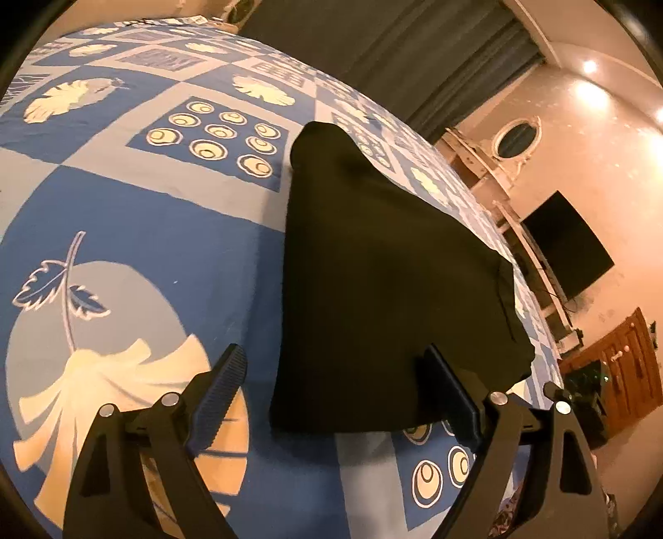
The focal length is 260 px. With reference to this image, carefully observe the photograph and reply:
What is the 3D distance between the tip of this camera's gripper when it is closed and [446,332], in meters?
0.078

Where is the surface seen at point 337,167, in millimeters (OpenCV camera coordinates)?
(4, -89, 191)

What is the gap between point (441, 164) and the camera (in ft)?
3.585

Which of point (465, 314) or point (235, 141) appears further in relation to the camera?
point (235, 141)

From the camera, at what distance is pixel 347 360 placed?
10.5cm

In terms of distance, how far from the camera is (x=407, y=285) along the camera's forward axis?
152 millimetres

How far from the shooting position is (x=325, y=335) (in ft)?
0.352

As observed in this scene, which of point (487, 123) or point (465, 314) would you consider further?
point (487, 123)

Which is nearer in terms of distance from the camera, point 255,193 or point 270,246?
point 270,246

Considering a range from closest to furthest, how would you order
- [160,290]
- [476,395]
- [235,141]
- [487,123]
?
[476,395], [160,290], [235,141], [487,123]

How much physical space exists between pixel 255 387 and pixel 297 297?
0.154 feet

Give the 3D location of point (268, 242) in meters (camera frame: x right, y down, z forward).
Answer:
(-0.042, -0.023, 0.162)

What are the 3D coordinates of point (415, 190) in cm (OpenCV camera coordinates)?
(16.4, -17.3, 46.3)

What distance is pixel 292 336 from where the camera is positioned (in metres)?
0.105

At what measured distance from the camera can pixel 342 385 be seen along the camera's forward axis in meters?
0.099

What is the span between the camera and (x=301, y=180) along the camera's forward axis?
6.33 inches

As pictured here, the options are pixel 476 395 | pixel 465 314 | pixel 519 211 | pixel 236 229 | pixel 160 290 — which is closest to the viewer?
pixel 476 395

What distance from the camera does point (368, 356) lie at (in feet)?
0.361

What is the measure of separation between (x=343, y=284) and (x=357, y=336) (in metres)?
0.026

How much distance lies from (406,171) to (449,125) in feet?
10.188

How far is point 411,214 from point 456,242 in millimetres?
60

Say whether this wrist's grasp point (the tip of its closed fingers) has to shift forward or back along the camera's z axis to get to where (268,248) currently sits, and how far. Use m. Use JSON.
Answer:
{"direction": "forward", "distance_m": 0.029}

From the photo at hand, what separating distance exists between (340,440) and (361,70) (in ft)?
10.176

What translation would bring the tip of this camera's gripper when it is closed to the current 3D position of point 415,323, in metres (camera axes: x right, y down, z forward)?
(0.047, -0.009, 0.007)

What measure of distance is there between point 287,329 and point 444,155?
324.2 centimetres

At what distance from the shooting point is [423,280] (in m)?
0.165

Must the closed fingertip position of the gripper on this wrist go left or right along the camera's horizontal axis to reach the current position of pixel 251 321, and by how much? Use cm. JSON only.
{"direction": "left", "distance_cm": 4.2}
